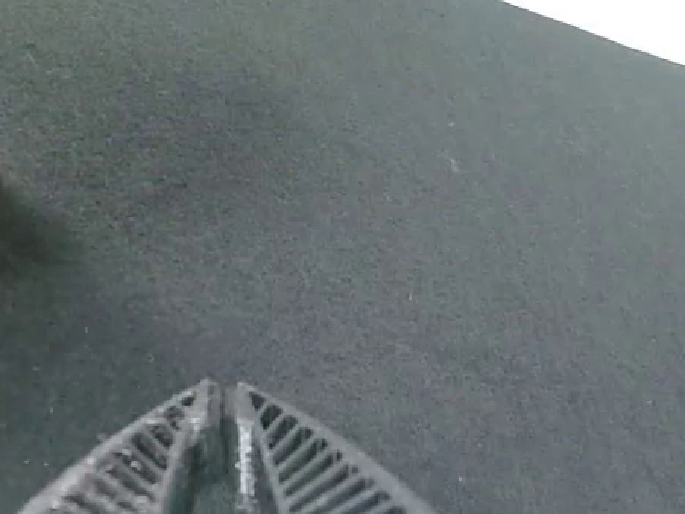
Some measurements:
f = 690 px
Query: Is the distance from the camera to point 120,460 greater than the distance to point 81,259? Write 1 for yes and 0 for no.
Result: 0
Query: Depth of point 652,70 from the viewer? A rough figure will do.
Result: That's 0.40 m.
Query: I'd like to know the distance between point 515,475 and point 391,66. A rough figure will do.
Result: It comes to 0.19 m.
Query: Could you check which is nearer to the camera, point 391,66 or point 0,266?
Result: It's point 0,266.
Query: how far between point 652,70 and point 562,289
A rough figure will do.
Result: It comes to 0.19 m.
